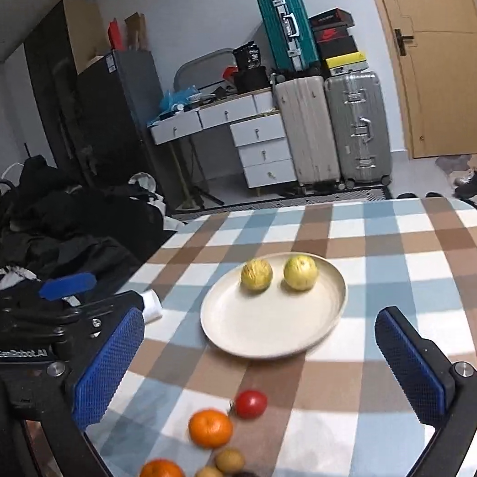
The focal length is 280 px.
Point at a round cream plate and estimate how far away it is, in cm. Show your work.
Pixel: (281, 321)
Edge pixels: (203, 330), (345, 283)
Span in the image = sqrt((345 - 203)^2 + (330 - 283)^2) = 150 px
Real span: about 20.8 cm
Distance = focal length * real span / span in the image = 280 * 20.8 / 150 = 38.8 cm
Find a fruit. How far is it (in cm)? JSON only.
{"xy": [209, 426], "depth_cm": 22.1}
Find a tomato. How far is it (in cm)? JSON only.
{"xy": [250, 404], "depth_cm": 24.6}
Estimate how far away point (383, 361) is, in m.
0.271
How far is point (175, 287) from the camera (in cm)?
51.8
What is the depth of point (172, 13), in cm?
209.9
